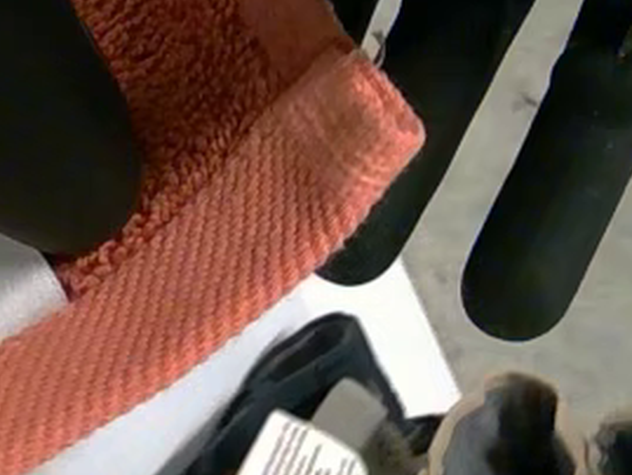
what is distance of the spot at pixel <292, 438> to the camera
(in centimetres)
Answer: 25.1 cm
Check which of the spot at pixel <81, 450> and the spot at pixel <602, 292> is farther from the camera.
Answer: the spot at pixel <602, 292>
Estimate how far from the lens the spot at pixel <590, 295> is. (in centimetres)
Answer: 58.1 cm
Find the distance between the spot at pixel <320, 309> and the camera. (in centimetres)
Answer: 44.6 cm
